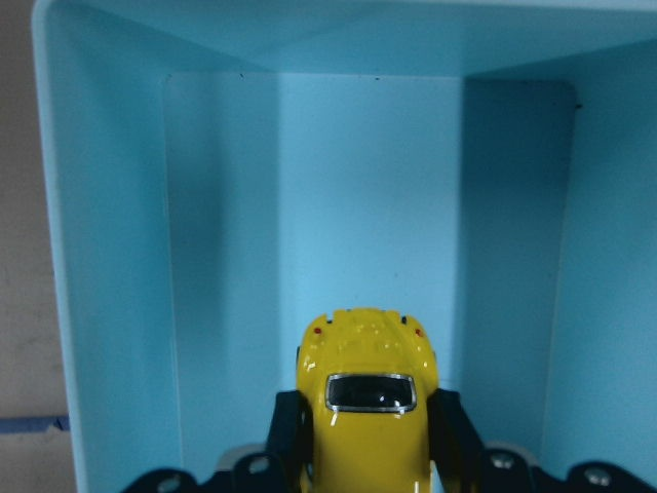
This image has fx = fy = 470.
| the point at (1, 418) depth estimate | 274 mm |
| the point at (568, 180) depth estimate | 260 mm |
| the point at (277, 186) depth estimate | 252 mm |
| the point at (555, 310) depth estimate | 274 mm |
| the point at (369, 337) depth estimate | 148 mm |
| the point at (394, 343) depth estimate | 146 mm |
